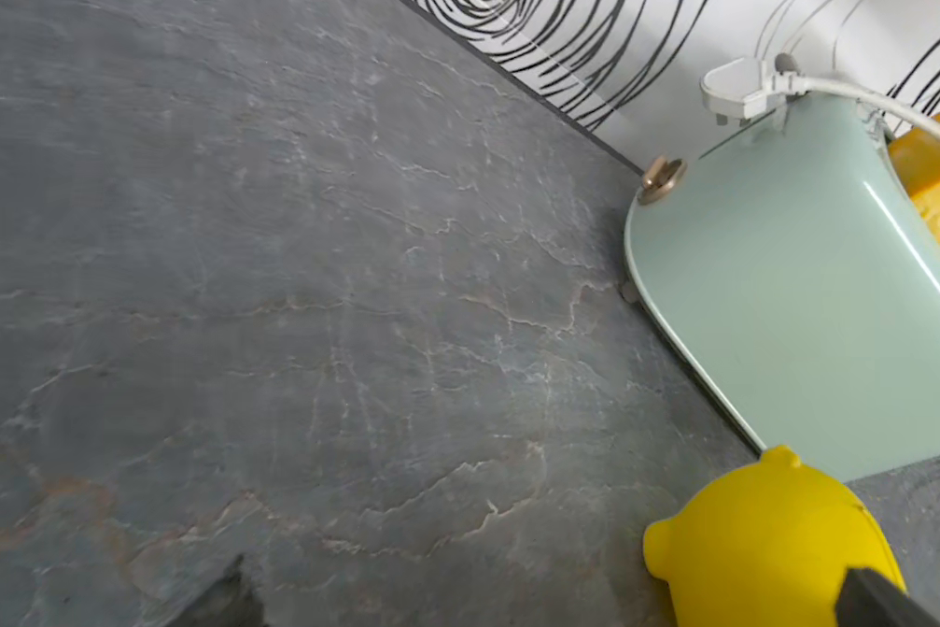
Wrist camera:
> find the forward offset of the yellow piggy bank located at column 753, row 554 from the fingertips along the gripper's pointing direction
Approximately 4.8 in.
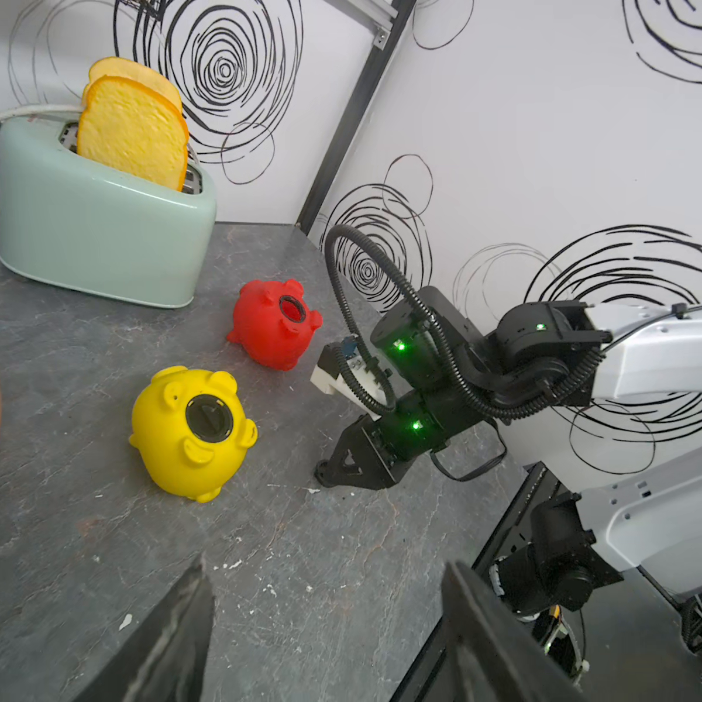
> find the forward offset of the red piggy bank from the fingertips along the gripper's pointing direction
Approximately 16.3 in.
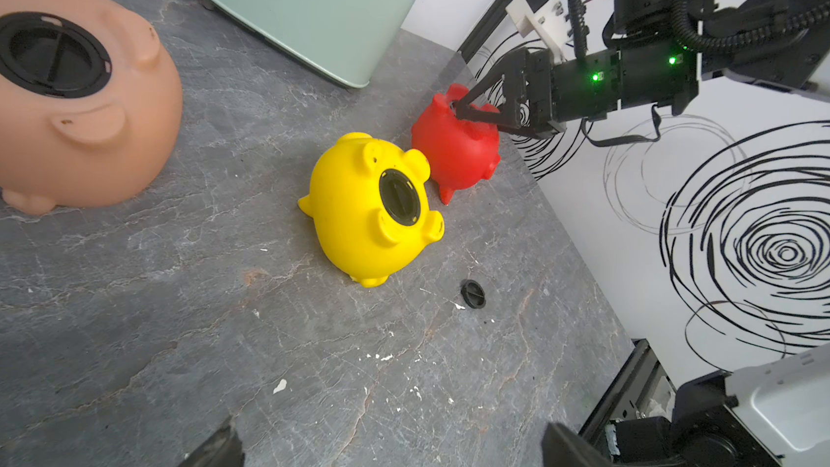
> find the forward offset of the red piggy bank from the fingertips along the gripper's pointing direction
Approximately 13.9 in.
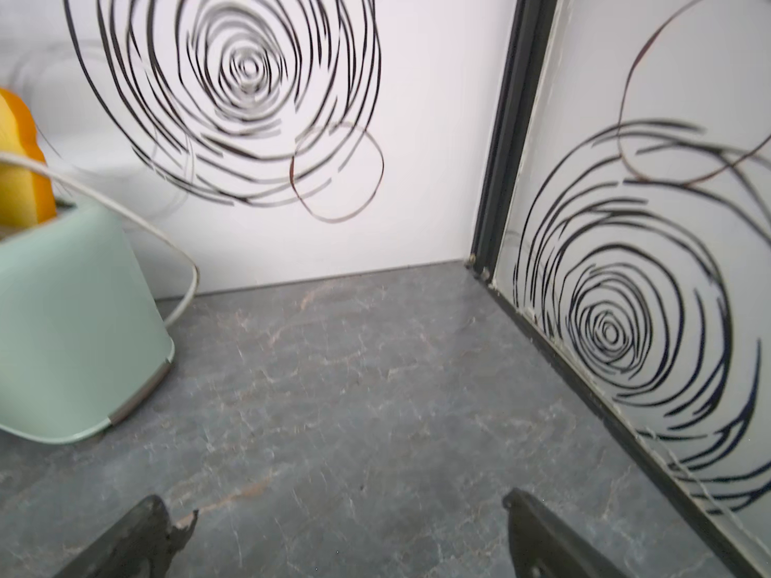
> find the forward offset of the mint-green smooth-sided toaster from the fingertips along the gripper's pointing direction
Approximately 5.4 in.
